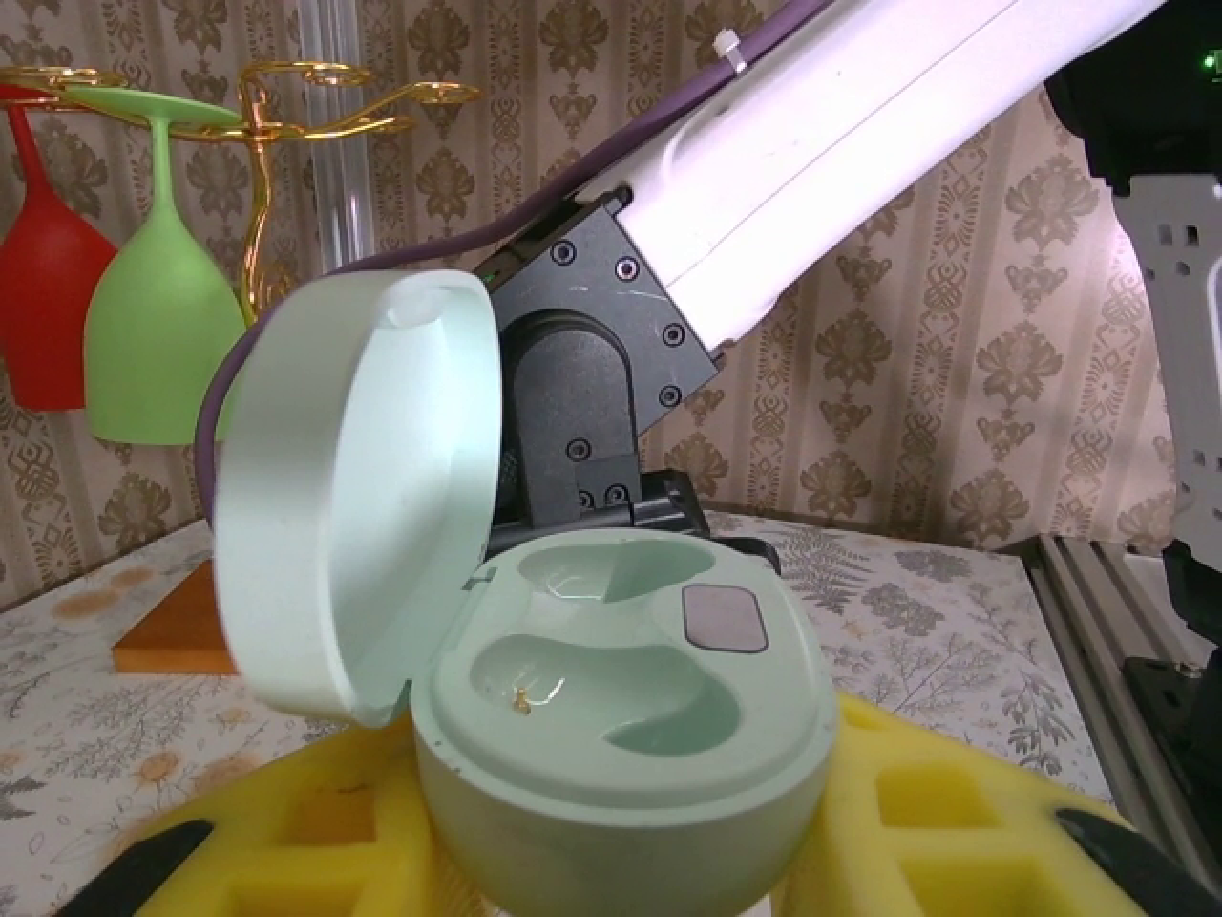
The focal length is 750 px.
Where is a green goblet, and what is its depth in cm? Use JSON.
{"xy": [163, 323], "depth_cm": 37.1}
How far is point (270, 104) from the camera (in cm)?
70.8
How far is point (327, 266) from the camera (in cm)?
80.9
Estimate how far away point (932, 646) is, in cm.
51.0
